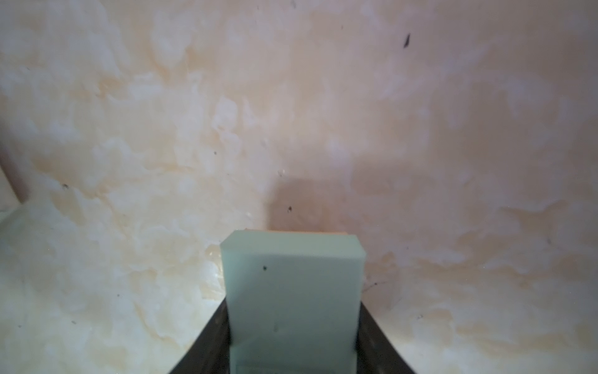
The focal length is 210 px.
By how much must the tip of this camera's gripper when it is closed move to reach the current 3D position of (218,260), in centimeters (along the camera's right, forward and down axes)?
(-4.2, 2.5, -0.7)

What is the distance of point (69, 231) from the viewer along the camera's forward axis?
0.429ft

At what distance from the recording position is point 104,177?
12.7 centimetres

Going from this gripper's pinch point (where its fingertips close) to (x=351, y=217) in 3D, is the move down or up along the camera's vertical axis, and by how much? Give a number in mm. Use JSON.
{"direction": "up", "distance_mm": 32}

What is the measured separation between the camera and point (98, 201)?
128 millimetres

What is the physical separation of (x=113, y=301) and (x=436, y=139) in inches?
8.04

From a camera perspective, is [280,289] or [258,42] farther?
[258,42]

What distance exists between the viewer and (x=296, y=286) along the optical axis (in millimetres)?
73

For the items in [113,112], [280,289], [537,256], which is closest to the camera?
[280,289]

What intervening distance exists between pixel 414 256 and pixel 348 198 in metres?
0.04

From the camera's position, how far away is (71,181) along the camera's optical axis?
0.424 feet

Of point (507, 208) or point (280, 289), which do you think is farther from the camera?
point (507, 208)

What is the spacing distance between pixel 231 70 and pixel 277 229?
0.280 ft

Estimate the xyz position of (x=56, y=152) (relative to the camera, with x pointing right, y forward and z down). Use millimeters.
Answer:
(-146, 130, -16)

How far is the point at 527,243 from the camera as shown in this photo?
0.10 m

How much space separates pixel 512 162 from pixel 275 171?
0.12m

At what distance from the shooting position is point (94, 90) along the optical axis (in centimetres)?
12.5

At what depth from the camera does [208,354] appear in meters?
0.06

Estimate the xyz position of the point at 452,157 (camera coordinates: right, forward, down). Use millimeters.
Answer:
(81, 104, -10)

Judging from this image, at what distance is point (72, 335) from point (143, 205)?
94mm

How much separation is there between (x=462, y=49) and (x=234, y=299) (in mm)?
147

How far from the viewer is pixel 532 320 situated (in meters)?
0.10

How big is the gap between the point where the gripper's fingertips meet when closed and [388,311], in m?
0.06

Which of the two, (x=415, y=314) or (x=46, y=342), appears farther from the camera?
(x=46, y=342)

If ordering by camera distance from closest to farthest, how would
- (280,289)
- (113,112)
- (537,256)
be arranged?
(280,289), (537,256), (113,112)

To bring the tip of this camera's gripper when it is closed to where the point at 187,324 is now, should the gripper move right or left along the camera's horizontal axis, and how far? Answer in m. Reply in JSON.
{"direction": "left", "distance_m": 0.062}

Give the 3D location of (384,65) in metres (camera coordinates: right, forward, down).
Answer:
(0.047, 0.106, -0.054)
